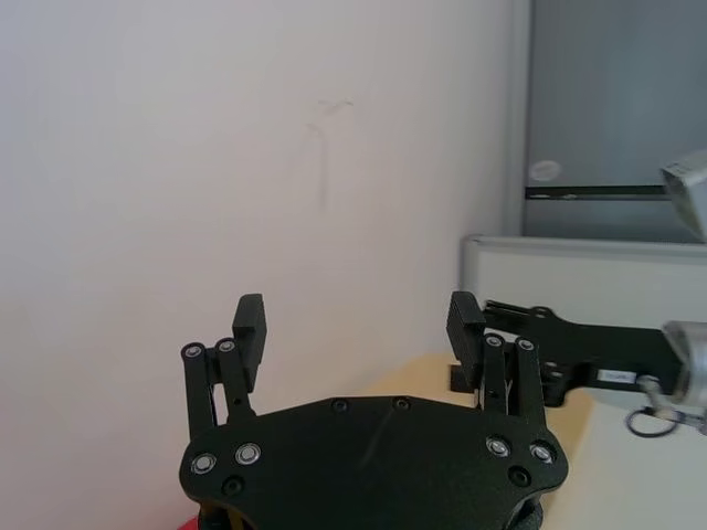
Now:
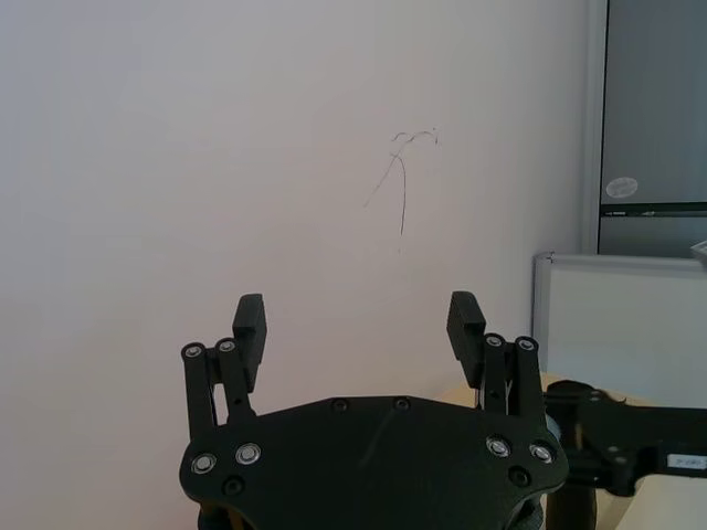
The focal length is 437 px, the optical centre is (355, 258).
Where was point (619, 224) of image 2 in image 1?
[542, 206]
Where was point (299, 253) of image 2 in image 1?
[200, 236]
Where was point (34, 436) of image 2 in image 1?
out of view
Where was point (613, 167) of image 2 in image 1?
[537, 151]
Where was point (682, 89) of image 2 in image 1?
[600, 75]
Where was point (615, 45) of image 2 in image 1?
[540, 28]
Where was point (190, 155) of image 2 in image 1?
[42, 112]
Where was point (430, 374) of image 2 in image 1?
[357, 365]
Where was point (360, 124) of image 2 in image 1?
[272, 89]
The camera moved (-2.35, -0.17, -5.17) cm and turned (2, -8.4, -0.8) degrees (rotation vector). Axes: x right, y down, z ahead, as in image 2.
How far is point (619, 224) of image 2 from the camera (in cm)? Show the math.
Same point in image 1: (542, 206)
Lens distortion: small
With the camera's turn undone = (542, 206) rotated by (-2, 8.4, 0.8) degrees = (623, 221)
Parallax in x = 623 - 619 = 4 px, too small to triangulate
Depth ~ 107.0 cm
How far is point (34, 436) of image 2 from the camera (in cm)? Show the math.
Same point in image 1: out of view, so can't triangulate
Depth ~ 31.2 cm
